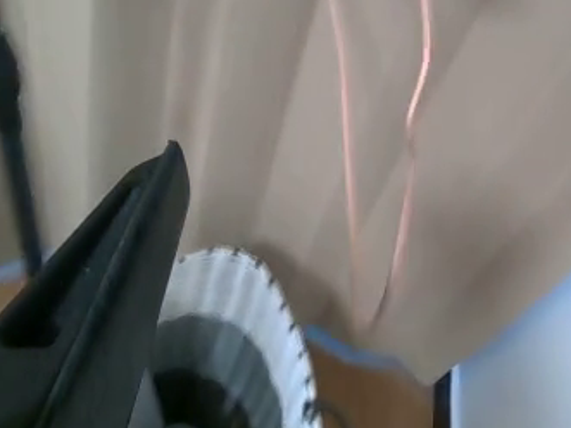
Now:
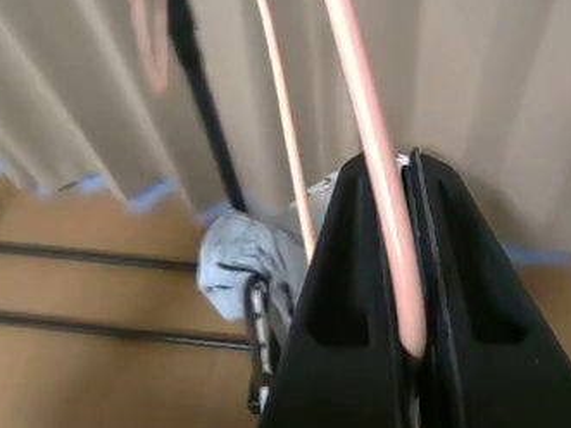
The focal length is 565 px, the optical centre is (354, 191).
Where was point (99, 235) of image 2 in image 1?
out of view
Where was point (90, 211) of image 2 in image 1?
out of view
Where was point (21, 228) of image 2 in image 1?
out of view
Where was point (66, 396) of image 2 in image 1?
out of view
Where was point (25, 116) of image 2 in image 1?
out of view
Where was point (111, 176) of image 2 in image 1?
out of view
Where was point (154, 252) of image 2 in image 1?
out of view
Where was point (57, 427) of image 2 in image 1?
out of view
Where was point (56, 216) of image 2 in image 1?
out of view
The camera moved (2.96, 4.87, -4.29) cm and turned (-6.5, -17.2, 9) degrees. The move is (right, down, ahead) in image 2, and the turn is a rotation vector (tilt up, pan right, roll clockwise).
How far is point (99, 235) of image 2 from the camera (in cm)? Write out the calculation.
Match in image 1: out of view, so can't triangulate
Depth by eye: about 118.9 cm
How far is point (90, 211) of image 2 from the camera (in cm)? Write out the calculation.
Match in image 1: out of view, so can't triangulate
Depth by eye: about 121.5 cm
